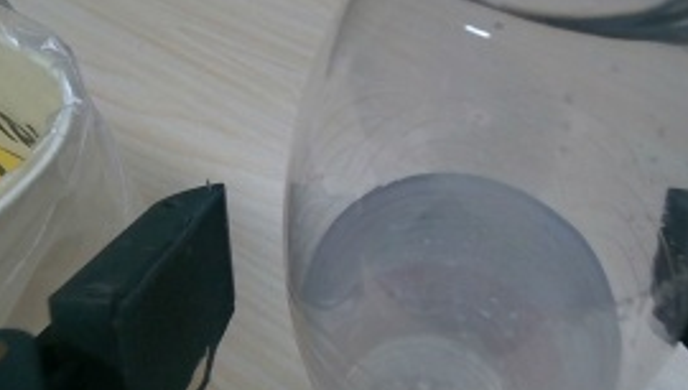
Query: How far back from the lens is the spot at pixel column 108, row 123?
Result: ~0.314 meters
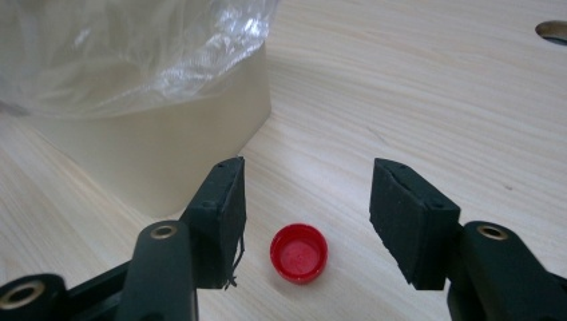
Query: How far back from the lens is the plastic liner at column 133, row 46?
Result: ~0.118 meters
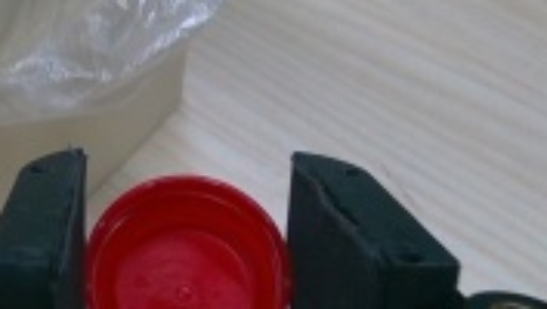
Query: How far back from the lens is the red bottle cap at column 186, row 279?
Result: ~0.098 meters
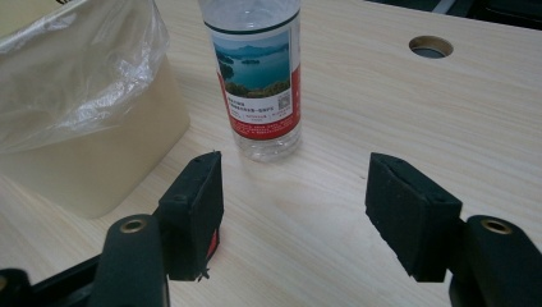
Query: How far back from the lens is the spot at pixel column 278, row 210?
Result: ~0.225 meters
